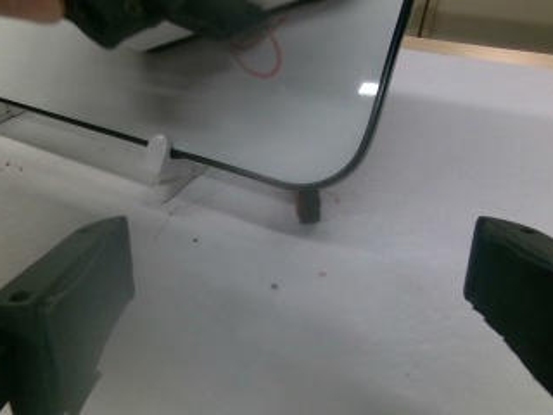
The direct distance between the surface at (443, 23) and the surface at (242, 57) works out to 39 inches.
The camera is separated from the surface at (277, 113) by 7 inches.
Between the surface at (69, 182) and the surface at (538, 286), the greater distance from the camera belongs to the surface at (69, 182).
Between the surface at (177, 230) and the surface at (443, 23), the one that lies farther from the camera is the surface at (443, 23).
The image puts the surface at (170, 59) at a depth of 7 inches.
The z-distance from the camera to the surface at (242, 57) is 7 inches.
